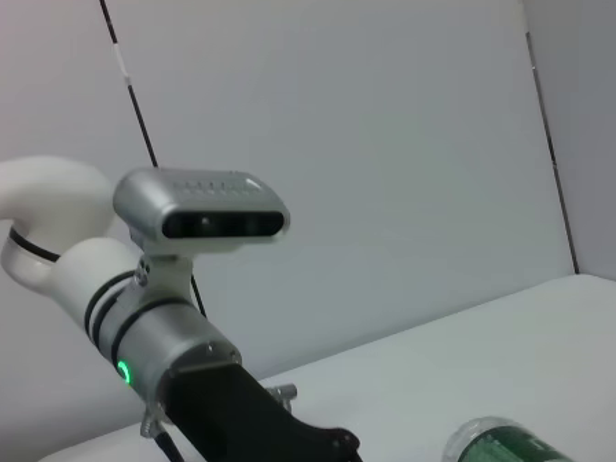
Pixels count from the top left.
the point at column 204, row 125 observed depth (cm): 80.2
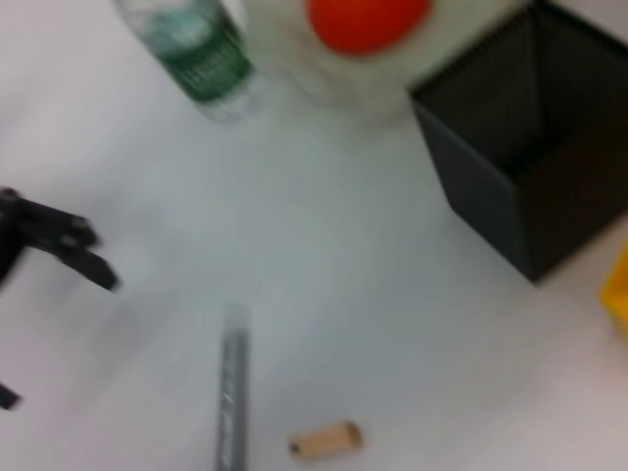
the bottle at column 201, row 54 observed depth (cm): 38.8
